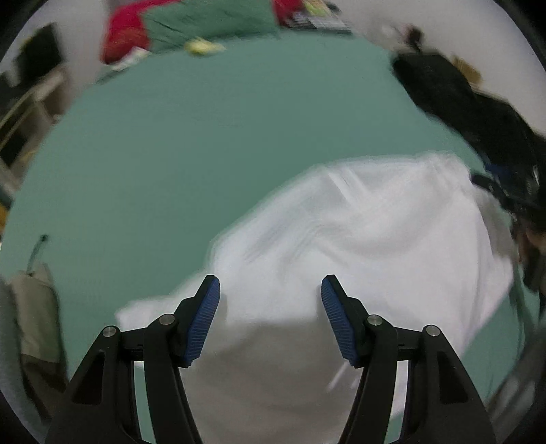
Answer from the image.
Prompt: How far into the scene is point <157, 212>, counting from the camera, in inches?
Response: The depth is 8.7 inches.

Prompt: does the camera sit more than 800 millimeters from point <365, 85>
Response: No.

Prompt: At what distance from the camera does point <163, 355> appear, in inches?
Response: Roughly 2.2 inches from the viewpoint.

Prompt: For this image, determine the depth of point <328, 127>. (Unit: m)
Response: Maybe 0.296 meters.

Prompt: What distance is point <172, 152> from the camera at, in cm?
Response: The depth is 27.0 centimeters.

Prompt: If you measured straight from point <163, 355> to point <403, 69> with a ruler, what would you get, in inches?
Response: Just about 28.1 inches.

